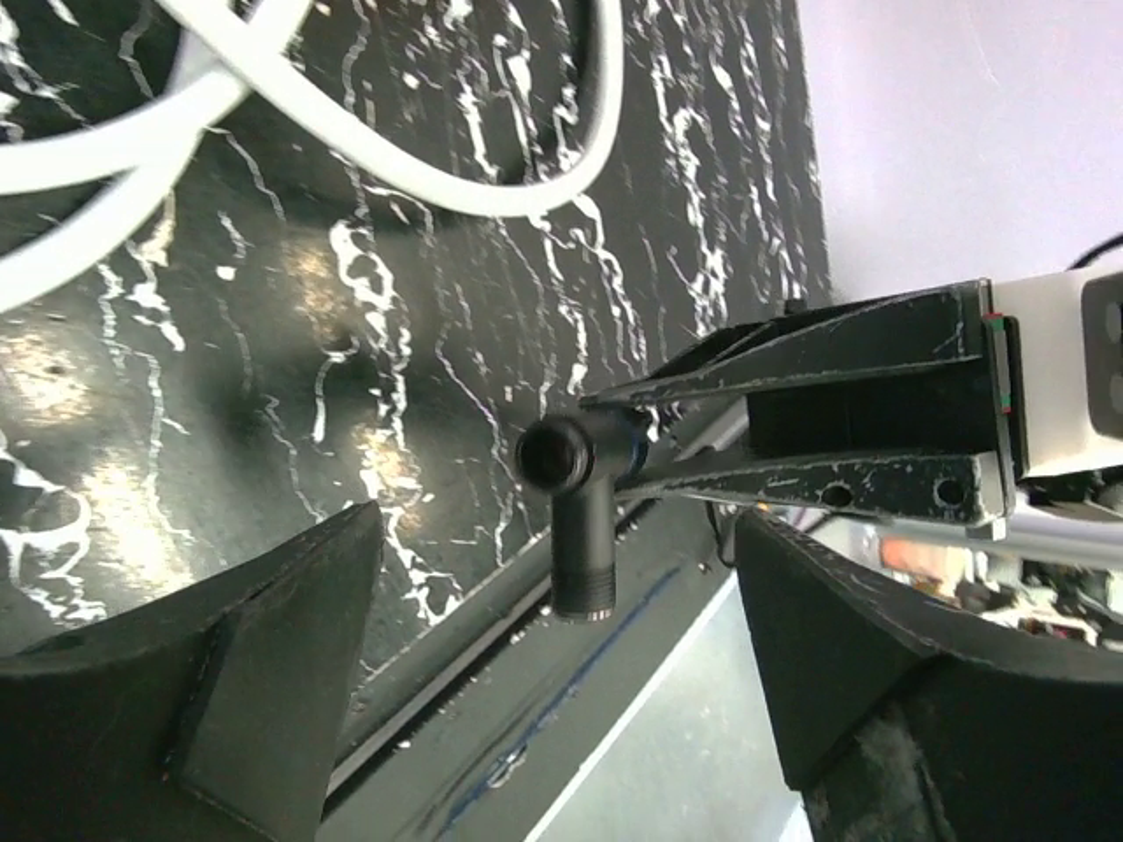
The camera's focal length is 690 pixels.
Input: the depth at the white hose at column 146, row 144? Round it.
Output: It's about 22 cm away.
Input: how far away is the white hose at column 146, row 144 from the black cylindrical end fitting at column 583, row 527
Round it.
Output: About 19 cm, straight-line.
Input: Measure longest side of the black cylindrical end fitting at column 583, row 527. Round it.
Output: I'd say 4 cm.
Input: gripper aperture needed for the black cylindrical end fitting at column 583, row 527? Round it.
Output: It measures about 2 cm.
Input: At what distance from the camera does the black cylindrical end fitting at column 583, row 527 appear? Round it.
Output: Its depth is about 21 cm.
